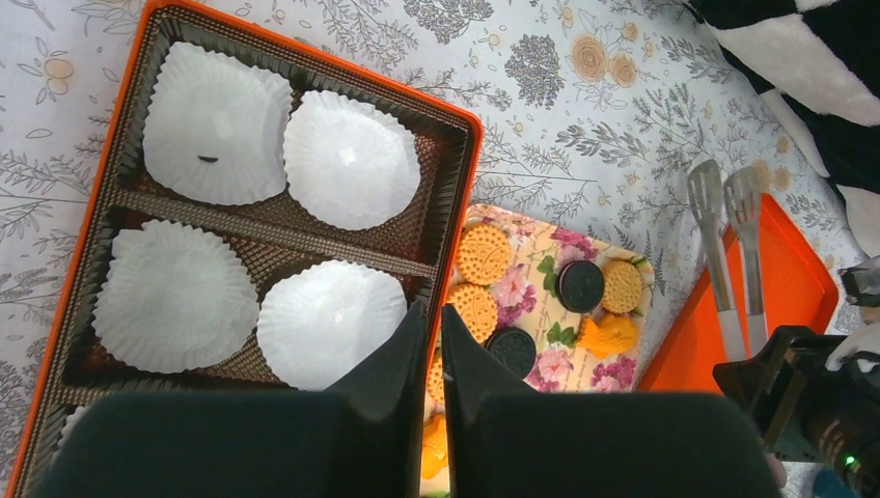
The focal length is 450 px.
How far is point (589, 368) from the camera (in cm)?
40.9
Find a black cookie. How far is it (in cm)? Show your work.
Location: (578, 280)
Edge pixels: (573, 312), (586, 261)
Span in the image = sqrt((586 - 573)**2 + (312 - 261)**2) = 53 px
Actual span ~ 4.5 cm
Depth = focal length * actual span / span in the image = 450 * 4.5 / 53 = 38.2 cm
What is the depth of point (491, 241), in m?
0.351
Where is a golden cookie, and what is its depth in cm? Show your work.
Location: (484, 256)
Edge pixels: (474, 284), (493, 226)
Span in the image = sqrt((493 - 474)**2 + (284 - 226)**2) = 61 px
Actual span ~ 4.7 cm
Depth = focal length * actual span / span in the image = 450 * 4.7 / 61 = 34.7 cm
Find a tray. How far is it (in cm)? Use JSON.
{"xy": [801, 298], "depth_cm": 53.5}
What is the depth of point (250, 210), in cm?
28.9
